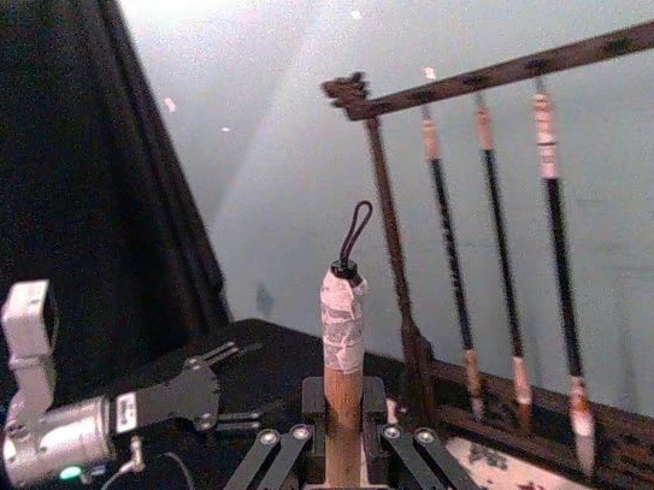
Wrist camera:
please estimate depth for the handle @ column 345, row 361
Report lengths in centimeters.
14.0 cm
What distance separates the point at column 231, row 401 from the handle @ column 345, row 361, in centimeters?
58.6 cm
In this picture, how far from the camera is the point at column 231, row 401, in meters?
0.676 m
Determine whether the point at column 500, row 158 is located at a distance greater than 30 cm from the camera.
Yes
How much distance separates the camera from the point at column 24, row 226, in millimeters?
843 mm
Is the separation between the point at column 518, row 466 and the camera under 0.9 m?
Yes
